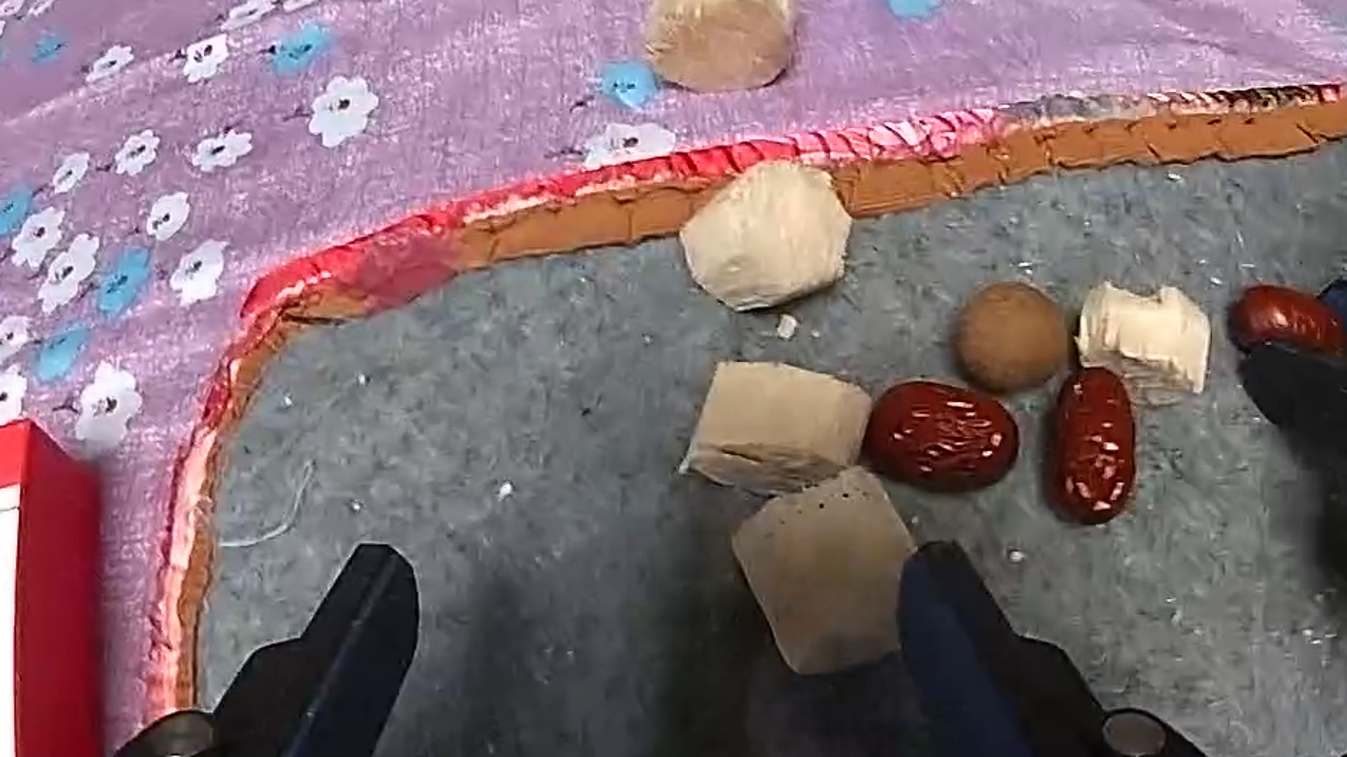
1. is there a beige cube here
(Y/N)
Y
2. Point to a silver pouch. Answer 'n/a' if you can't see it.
n/a
